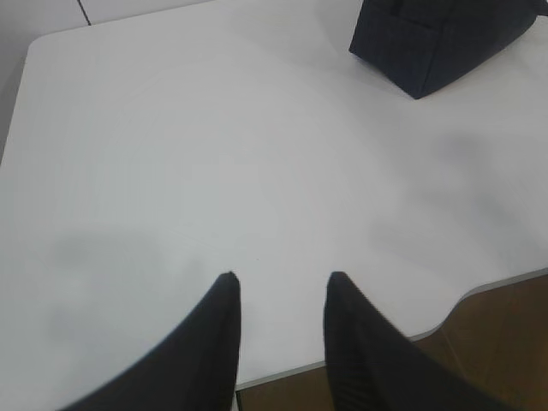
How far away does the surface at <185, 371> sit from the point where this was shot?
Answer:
7.2 centimeters
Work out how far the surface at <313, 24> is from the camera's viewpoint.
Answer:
58.1 centimeters
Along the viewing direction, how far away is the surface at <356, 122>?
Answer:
45.0 centimeters
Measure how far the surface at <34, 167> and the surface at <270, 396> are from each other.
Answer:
34.8 centimeters
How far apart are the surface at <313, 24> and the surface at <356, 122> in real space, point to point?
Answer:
20.7 centimeters
